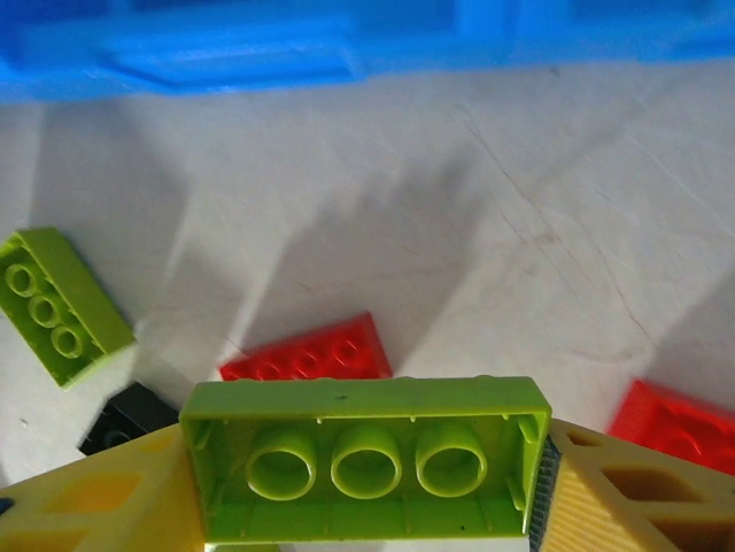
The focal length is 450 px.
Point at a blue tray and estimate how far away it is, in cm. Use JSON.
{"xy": [64, 48], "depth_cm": 12.8}
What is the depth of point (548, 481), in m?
0.083
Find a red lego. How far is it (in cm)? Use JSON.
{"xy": [659, 419], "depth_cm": 15.2}
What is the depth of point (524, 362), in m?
0.178
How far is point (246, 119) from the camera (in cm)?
18.0
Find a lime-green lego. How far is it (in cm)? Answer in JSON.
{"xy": [302, 460], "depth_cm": 8.5}
